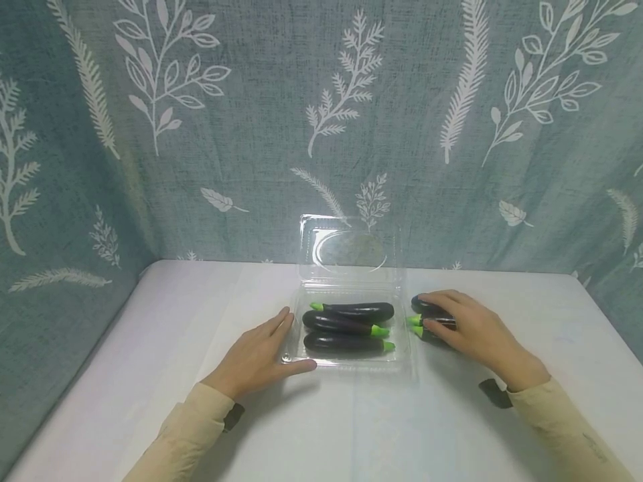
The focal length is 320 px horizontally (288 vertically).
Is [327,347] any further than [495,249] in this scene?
No

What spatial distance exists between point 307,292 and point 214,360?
21.9 cm

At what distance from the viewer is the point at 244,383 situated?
452mm

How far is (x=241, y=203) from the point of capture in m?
0.71

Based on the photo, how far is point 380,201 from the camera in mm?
686

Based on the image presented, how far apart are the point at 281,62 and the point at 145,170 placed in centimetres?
34.8

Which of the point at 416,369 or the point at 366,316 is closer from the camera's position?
the point at 416,369

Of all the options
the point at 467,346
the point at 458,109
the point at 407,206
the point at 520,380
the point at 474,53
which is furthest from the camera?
the point at 407,206

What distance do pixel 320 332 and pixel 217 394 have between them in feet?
0.73

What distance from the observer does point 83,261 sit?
53.7 cm

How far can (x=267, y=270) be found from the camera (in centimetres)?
75.4

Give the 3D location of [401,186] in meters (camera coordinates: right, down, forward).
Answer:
(0.165, -0.123, 0.659)

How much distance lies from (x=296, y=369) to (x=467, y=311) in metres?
0.27

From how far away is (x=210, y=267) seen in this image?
30.12 inches

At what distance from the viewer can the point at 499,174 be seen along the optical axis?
2.045 feet

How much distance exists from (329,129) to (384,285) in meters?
0.37

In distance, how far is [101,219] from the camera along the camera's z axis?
0.57m

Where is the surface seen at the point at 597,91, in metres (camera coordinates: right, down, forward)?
(0.467, -0.280, 0.526)

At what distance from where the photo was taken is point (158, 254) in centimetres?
78.4

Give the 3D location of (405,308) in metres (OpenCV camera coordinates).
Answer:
(0.168, 0.151, 0.645)

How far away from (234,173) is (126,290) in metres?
0.34

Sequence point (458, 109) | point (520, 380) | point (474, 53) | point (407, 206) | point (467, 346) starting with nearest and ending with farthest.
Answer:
point (520, 380), point (467, 346), point (474, 53), point (458, 109), point (407, 206)
